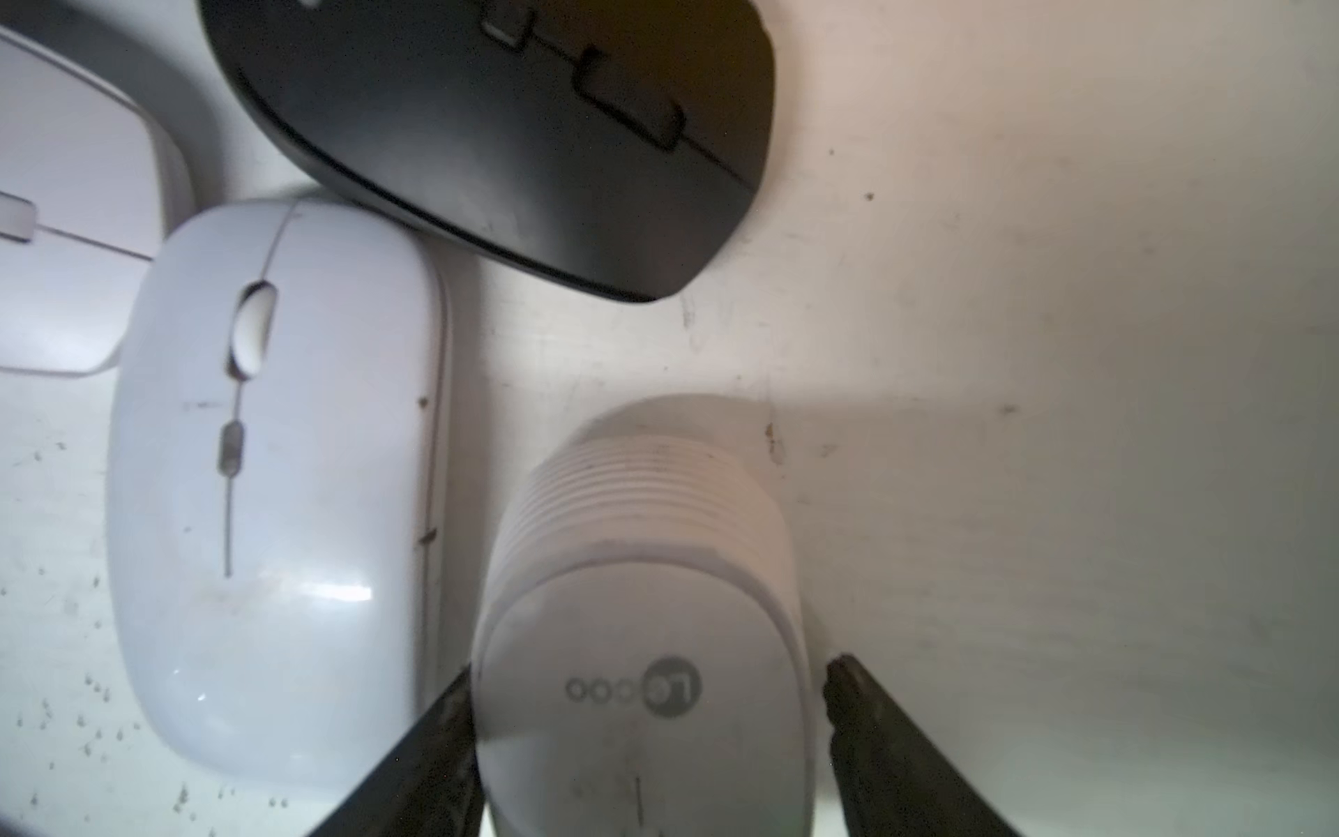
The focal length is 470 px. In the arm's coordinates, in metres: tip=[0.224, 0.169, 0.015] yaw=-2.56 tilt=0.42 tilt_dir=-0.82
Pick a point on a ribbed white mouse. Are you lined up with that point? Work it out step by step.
Ribbed white mouse: at (645, 614)
Spot straight below the gripper: (668, 681)
Offset right in the image ≈ -0.001 m
Offset up in the image ≈ 0.024 m
Image right, in the arm's axes = (cos(yaw), sin(yaw)) = (cos(-2.56), sin(-2.56)) = (-0.836, -0.549)
Image up, in the arm's axes = (-sin(yaw), cos(yaw)) = (0.549, -0.836)
Move = offset right × image right + offset up × image up = -0.001 × (-0.836, -0.549) + 0.024 × (0.549, -0.836) = (0.014, -0.020) m
New position = tip + move = (0.224, 0.169) + (0.014, -0.020) = (0.238, 0.149) m
Length of the move = √(0.014² + (-0.020)²) = 0.024 m
Lined up (within 0.02 m)? 0.024 ≥ 0.02, so no
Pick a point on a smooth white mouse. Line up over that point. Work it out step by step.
Smooth white mouse: at (275, 491)
Spot straight below the gripper: (668, 681)
Offset right in the image ≈ -0.063 m
Offset up in the image ≈ 0.039 m
Image right, in the arm's axes = (cos(yaw), sin(yaw)) = (cos(-2.56), sin(-2.56)) = (-0.836, -0.549)
Image up, in the arm's axes = (-sin(yaw), cos(yaw)) = (0.549, -0.836)
Move = offset right × image right + offset up × image up = -0.063 × (-0.836, -0.549) + 0.039 × (0.549, -0.836) = (0.074, 0.002) m
New position = tip + move = (0.224, 0.169) + (0.074, 0.002) = (0.298, 0.171) m
Length of the move = √(0.074² + 0.002²) = 0.074 m
Lined up before the move (within 0.02 m)? 0.074 ≥ 0.02, so no
